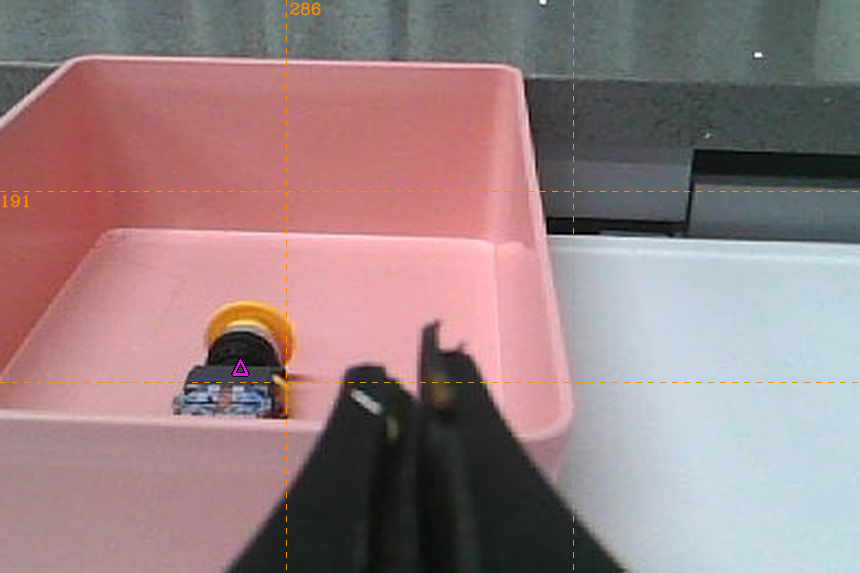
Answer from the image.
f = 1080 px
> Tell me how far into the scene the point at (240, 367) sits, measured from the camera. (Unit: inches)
16.6
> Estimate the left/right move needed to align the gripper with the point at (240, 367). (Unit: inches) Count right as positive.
-2.5
